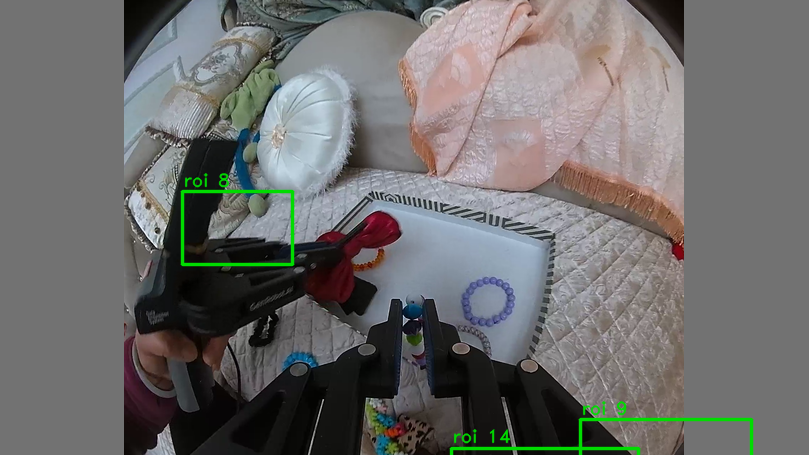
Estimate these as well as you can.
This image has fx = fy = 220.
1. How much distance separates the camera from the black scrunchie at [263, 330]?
Its depth is about 26.7 cm.
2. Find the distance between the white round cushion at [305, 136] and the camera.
It's about 46.2 cm away.
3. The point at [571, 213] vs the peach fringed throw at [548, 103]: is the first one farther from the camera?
yes
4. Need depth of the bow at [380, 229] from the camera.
Roughly 21.9 cm from the viewpoint.
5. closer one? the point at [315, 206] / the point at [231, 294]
The point at [231, 294] is nearer the lens.
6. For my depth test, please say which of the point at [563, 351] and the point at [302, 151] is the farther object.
The point at [302, 151] is deeper.
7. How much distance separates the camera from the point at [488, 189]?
It's 42.1 cm away.
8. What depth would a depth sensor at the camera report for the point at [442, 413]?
Roughly 16.1 cm from the viewpoint.
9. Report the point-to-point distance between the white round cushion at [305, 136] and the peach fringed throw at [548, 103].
Around 51.0 cm.
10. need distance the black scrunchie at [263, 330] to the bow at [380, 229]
approx 25.6 cm
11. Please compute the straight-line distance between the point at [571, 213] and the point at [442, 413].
Around 38.4 cm, point to point.
